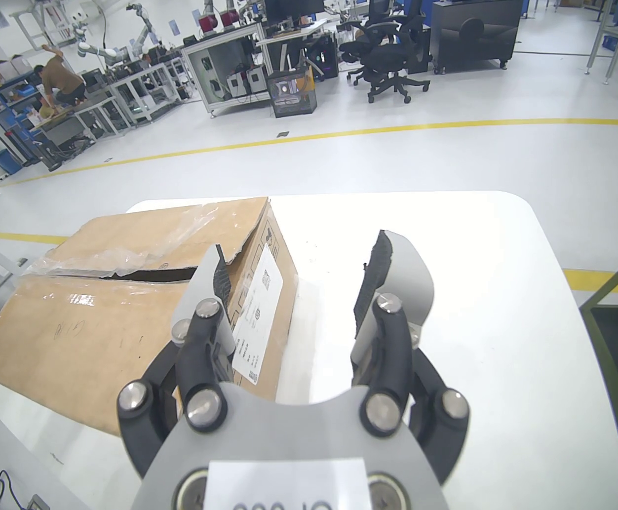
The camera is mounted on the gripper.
Prompt: Compute the norm of the vector from the point at (x=120, y=6) to the box at (x=124, y=292). Use metres. No need to be exact.
Response: roughly 6.8 m

Prompt: Camera distance of the box at (x=124, y=292)? Use metres. No need to be exact.
Response: roughly 0.2 m

Prompt: How far does the point at (x=120, y=6) lie from the point of view of this shot? Use metres. No need to be exact.
Response: roughly 3.7 m

Prompt: i need the depth for the point at (x=208, y=96)
Use metres. No need to be exact.
Response: roughly 3.2 m

Prompt: The point at (x=303, y=197) is less than 0.23 m from camera, true?
Response: no

Prompt: How far back from the lens is the point at (x=177, y=193)? Use metres. No need to be exact.
Response: roughly 2.0 m

